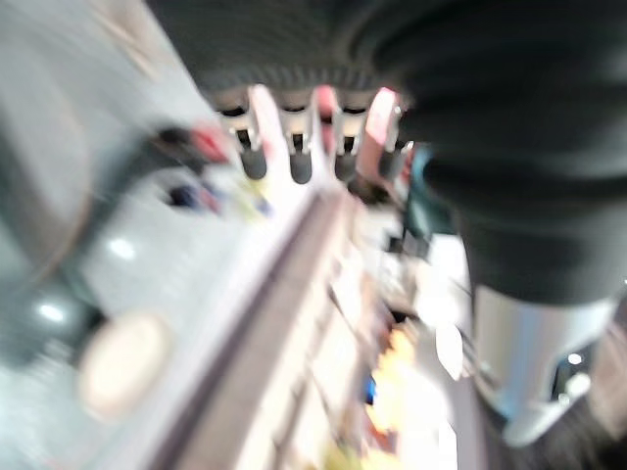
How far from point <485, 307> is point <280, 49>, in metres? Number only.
0.095
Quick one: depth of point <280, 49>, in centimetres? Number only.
6.0
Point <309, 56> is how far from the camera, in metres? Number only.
0.061
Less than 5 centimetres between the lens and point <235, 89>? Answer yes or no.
no
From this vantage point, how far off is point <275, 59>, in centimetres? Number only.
6.4
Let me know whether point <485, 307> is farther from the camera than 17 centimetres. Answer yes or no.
no
